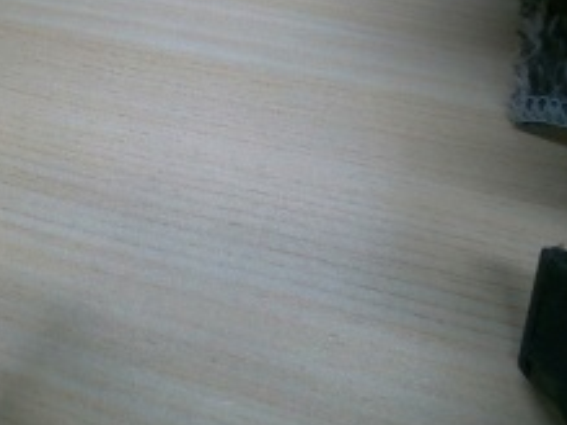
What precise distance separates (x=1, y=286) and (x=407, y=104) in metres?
0.094

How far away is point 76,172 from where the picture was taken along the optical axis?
0.117 meters

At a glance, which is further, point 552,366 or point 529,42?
point 529,42

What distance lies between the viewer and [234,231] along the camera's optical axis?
0.112 metres

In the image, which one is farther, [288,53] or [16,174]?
[288,53]

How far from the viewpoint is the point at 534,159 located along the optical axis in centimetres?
12.5

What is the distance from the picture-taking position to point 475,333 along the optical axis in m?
0.106

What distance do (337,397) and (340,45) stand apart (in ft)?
0.266

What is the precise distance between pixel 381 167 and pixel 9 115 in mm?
84

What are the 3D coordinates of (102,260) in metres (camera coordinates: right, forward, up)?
(-0.036, 0.108, -0.010)

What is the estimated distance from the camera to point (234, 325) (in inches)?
4.08

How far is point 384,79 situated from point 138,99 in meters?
0.056

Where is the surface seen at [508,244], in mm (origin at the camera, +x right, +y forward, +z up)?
(42, 115, -6)

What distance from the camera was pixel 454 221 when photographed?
117 mm

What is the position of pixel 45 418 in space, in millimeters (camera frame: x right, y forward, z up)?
(-42, 93, -36)

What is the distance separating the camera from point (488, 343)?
105mm

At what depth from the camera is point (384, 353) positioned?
0.338 ft

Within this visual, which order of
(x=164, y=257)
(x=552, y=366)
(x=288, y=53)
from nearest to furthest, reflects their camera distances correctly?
(x=552, y=366) → (x=164, y=257) → (x=288, y=53)

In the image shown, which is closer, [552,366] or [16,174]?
[552,366]

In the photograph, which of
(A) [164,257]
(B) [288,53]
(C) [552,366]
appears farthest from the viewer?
(B) [288,53]

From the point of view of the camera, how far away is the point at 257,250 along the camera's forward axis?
0.364 feet

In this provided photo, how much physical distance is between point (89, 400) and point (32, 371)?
12 millimetres

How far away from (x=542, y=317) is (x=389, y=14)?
0.085 meters
